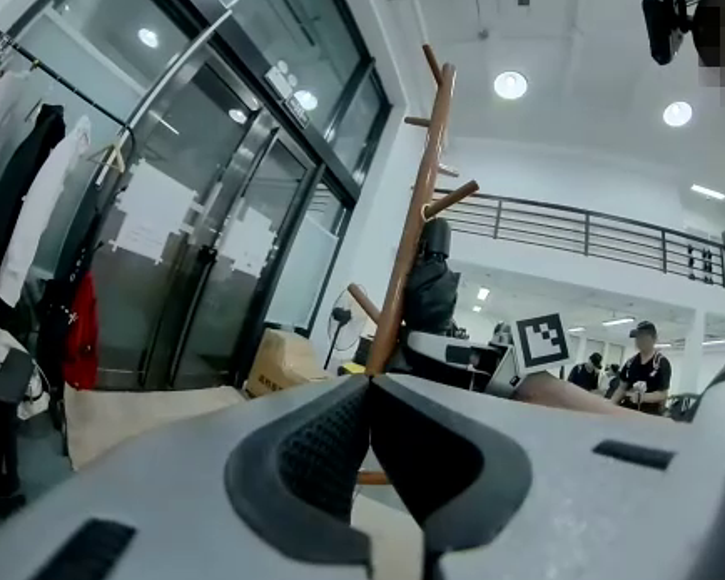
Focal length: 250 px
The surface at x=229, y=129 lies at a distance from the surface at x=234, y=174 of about 0.34 m.
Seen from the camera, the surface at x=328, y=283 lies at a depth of 3.14 m.
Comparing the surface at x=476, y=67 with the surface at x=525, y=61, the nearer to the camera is the surface at x=525, y=61.
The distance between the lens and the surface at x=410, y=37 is 2.28 m.
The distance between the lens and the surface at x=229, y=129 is 1.50 m.
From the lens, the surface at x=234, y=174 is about 1.66 m away.
